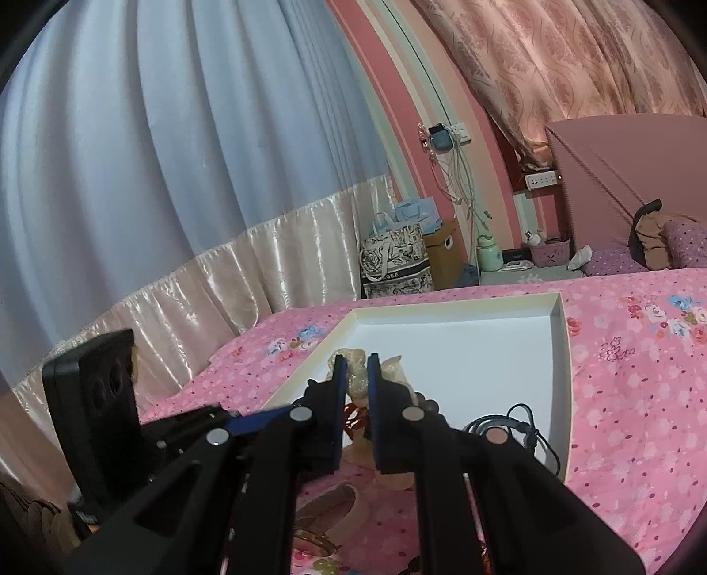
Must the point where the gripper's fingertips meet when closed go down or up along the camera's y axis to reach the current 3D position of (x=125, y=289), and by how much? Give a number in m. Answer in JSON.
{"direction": "up", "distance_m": 0.039}

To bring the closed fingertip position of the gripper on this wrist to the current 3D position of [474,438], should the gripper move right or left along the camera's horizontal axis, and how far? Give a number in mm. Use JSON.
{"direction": "right", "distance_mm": 38}

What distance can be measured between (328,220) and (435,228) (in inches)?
18.97

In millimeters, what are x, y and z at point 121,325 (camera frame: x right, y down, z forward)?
(-497, 75, 423)

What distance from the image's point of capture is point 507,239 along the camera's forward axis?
1.085 m

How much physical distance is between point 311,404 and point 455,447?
0.053 m

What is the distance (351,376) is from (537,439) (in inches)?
6.80

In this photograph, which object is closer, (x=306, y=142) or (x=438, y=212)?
(x=306, y=142)

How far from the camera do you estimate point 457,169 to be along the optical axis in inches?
41.92

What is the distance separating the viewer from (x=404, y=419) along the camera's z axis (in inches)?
3.15

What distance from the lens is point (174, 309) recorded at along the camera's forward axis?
1.696ft

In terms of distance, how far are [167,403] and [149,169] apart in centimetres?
52.5

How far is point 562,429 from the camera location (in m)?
0.148

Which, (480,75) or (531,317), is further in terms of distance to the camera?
(480,75)

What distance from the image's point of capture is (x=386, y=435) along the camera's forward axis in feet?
0.250

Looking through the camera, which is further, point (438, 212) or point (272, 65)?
point (438, 212)

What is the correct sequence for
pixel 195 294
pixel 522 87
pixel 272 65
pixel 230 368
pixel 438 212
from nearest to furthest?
pixel 230 368 < pixel 195 294 < pixel 272 65 < pixel 522 87 < pixel 438 212

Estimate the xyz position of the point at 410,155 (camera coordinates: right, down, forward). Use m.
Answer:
(0.263, -0.631, 1.145)

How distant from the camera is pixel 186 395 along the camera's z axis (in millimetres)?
455

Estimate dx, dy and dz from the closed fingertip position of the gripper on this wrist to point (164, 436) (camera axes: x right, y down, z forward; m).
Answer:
(-0.132, 0.064, 0.006)

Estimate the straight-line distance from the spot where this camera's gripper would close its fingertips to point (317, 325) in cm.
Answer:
40.0

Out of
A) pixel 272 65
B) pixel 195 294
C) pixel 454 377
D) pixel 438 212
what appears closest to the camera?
pixel 454 377

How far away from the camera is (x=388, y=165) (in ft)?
4.016

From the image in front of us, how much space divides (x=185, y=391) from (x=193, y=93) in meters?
0.736

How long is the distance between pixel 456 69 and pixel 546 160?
21.32 inches

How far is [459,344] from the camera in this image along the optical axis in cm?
32.2

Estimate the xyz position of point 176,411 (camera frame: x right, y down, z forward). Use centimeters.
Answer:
(-34.3, 23.3, 40.9)
